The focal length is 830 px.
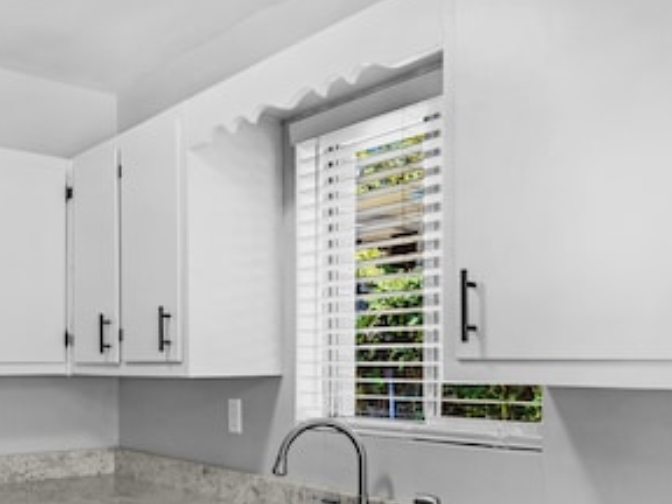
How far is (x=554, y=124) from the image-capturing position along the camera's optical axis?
1.44 m

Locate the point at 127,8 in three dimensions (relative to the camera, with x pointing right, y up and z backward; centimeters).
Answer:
(-67, 78, -286)

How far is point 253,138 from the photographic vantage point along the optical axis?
2718 millimetres

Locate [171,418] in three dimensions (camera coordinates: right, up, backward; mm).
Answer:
(-636, -654, -3189)

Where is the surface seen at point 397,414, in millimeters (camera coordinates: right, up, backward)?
(176, -463, -2298)

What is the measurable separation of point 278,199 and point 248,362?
0.54 metres

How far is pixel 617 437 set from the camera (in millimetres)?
1654

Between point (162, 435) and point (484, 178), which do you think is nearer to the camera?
point (484, 178)

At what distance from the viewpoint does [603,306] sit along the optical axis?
132cm

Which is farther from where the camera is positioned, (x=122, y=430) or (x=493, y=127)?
(x=122, y=430)

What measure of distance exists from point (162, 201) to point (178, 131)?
8.9 inches

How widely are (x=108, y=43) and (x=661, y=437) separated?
242 cm

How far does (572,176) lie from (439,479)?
38.3 inches

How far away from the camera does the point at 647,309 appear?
4.13 feet

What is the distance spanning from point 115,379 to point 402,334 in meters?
1.73

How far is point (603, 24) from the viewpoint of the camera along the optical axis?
1.38 metres

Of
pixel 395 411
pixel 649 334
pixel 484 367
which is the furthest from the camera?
pixel 395 411

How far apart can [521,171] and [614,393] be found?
0.53 m

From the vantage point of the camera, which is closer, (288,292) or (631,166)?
(631,166)

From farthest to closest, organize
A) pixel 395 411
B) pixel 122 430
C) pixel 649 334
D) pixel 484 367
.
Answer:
1. pixel 122 430
2. pixel 395 411
3. pixel 484 367
4. pixel 649 334

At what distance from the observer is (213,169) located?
263 cm

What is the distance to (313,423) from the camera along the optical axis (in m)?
2.30

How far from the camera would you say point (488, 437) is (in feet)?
6.47
